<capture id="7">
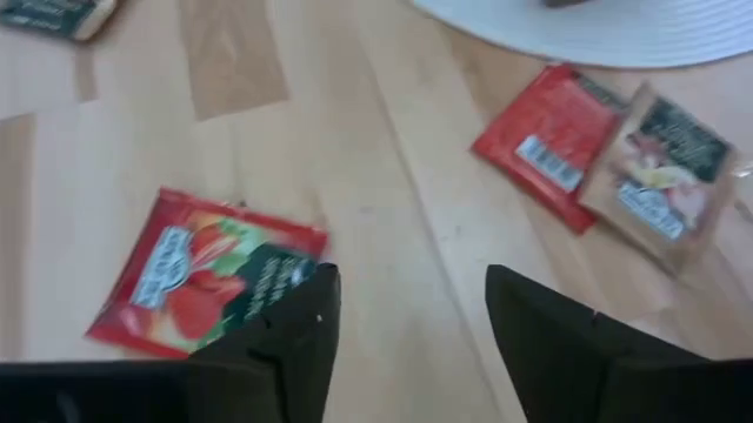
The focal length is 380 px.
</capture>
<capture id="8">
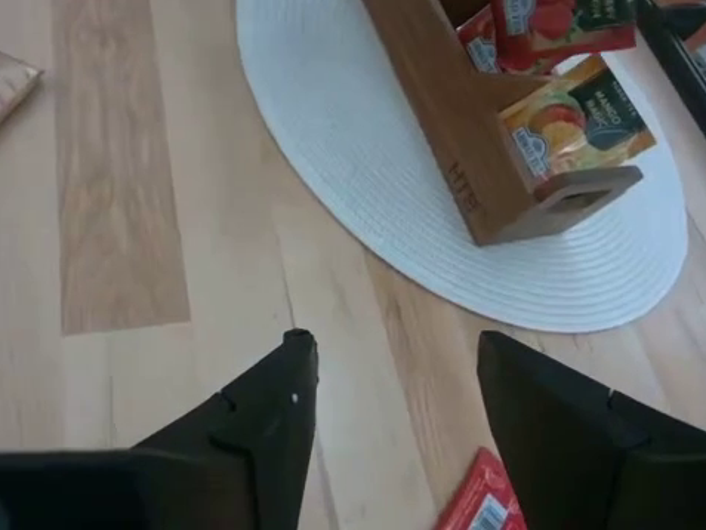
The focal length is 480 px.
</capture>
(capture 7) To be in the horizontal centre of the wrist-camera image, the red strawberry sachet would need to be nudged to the right.
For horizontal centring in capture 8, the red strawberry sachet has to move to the left.
